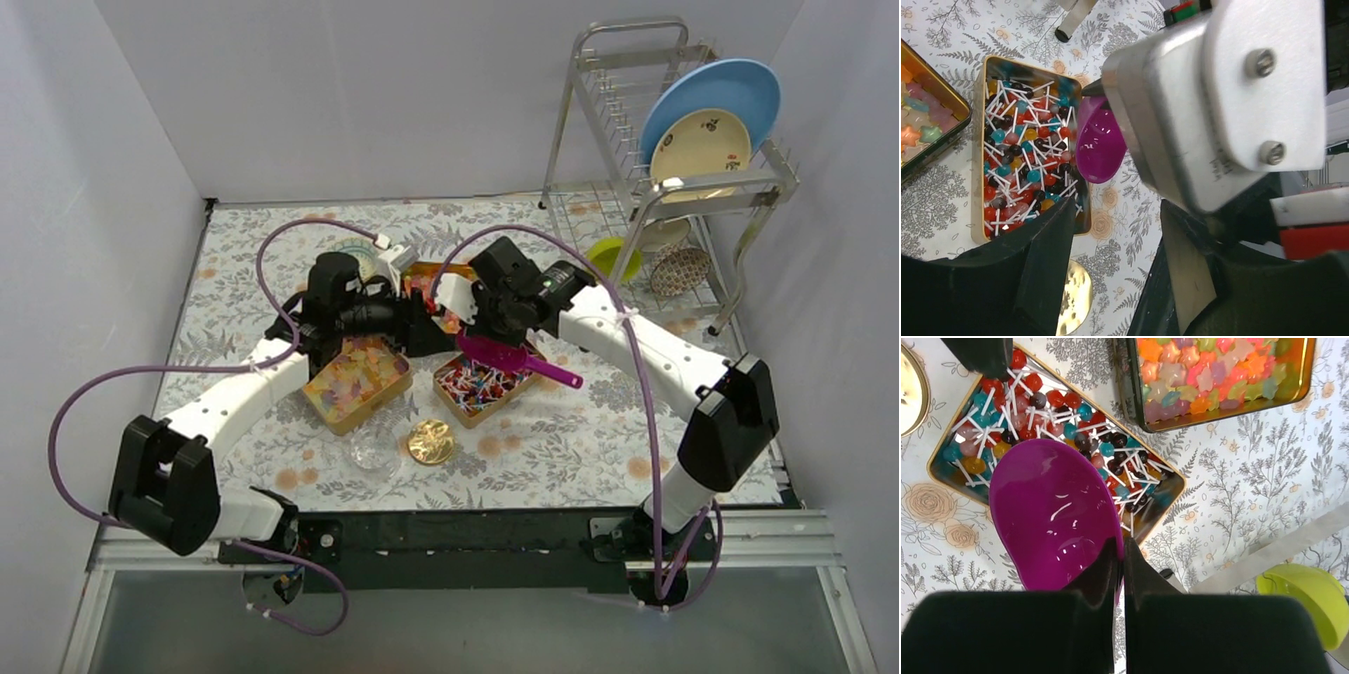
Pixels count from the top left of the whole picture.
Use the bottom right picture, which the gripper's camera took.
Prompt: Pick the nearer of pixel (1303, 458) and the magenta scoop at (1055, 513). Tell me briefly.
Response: The magenta scoop at (1055, 513) is closer.

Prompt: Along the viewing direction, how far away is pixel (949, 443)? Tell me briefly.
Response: Roughly 8.8 inches from the viewpoint.

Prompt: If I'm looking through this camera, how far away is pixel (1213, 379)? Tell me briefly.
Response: Roughly 10.5 inches from the viewpoint.

